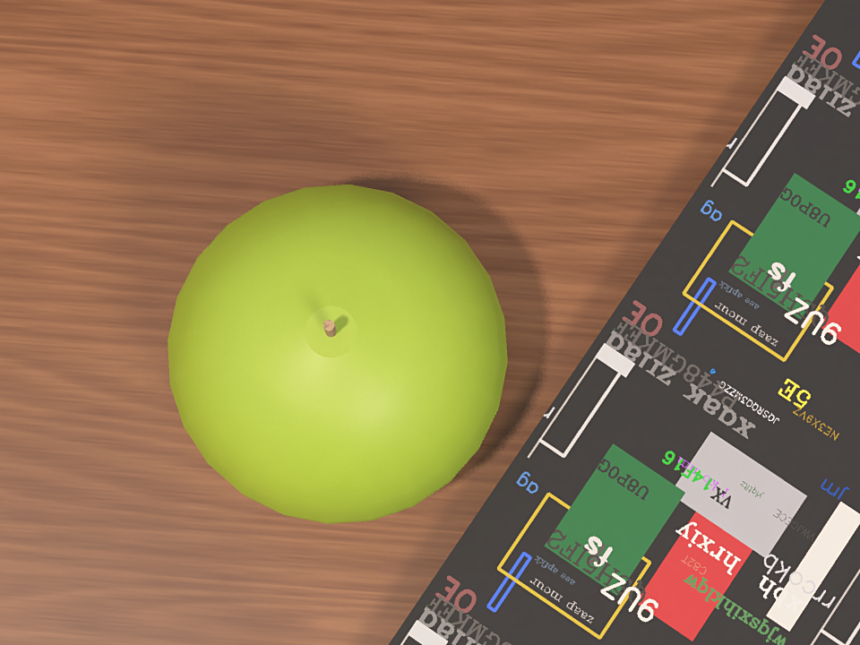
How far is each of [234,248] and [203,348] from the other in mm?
25

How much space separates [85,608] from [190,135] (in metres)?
0.13

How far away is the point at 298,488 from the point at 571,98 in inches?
5.52

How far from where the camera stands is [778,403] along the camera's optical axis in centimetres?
55.7

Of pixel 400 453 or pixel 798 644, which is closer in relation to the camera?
pixel 400 453

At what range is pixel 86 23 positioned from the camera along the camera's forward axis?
1.913ft

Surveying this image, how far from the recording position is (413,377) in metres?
0.50

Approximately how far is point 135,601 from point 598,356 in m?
0.14

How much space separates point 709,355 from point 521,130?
0.08m

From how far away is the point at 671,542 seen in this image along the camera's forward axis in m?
0.55

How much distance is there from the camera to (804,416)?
1.826 ft

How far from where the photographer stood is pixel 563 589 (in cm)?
55.0

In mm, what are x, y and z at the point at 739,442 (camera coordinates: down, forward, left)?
(30, 556, -79)

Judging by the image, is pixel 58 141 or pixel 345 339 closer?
pixel 345 339

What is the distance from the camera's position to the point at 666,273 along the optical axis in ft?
1.84

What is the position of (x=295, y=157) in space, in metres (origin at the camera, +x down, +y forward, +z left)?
(-0.044, 0.578, 0.036)

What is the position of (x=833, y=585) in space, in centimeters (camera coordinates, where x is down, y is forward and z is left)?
(6.6, 55.0, -10.2)

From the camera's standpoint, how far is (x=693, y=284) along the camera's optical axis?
562 millimetres

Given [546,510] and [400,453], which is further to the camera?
[546,510]

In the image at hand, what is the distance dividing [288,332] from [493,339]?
0.05 metres

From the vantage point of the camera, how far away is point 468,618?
1.803ft
